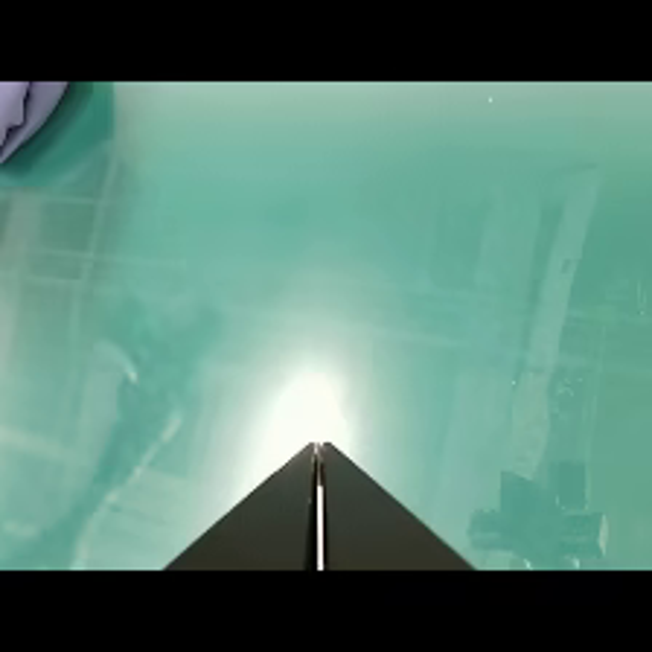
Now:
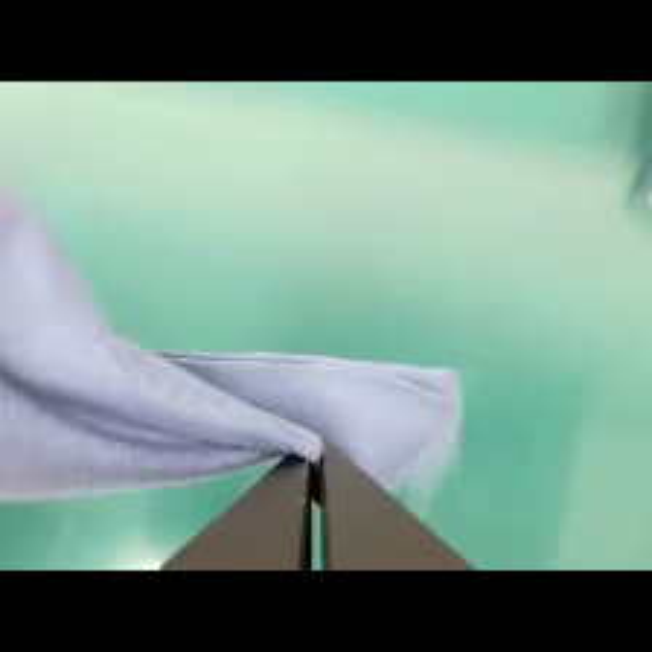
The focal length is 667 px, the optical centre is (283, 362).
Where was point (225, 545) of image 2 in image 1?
on the gripper
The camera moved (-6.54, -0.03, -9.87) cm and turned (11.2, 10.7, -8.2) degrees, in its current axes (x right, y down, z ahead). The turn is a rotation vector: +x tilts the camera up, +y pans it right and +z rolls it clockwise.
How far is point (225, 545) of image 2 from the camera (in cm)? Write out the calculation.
Same point in image 1: it moves with the camera, so can't triangulate
Estimated depth ~ 11.1 cm
